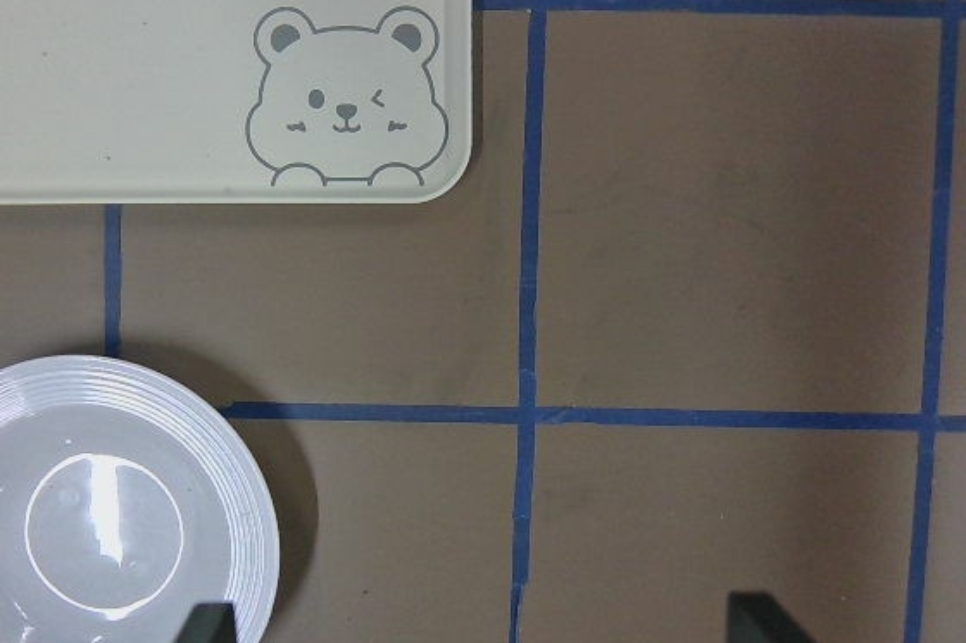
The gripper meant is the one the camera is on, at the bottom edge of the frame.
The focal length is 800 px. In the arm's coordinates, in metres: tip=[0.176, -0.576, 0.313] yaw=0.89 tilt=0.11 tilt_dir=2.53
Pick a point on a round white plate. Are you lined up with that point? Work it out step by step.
Round white plate: at (78, 502)
Where the gripper would land: (444, 420)
Gap right in the image ≈ -0.216 m
Gap up in the image ≈ -0.043 m
Image right, in the arm's axes = (cos(yaw), sin(yaw)) = (cos(0.89), sin(0.89)) = (0.629, 0.777)
Image up, in the arm's axes = (-sin(yaw), cos(yaw)) = (-0.777, 0.629)
Move = gap right × image right + gap up × image up = -0.216 × (0.629, 0.777) + (-0.043) × (-0.777, 0.629) = (-0.102, -0.195) m
Goal = tip + move = (0.176, -0.576) + (-0.102, -0.195) = (0.074, -0.771) m
Length of the move = √((-0.102)² + (-0.195)²) = 0.220 m
Lined up (within 0.02 m)? 0.220 ≥ 0.02, so no
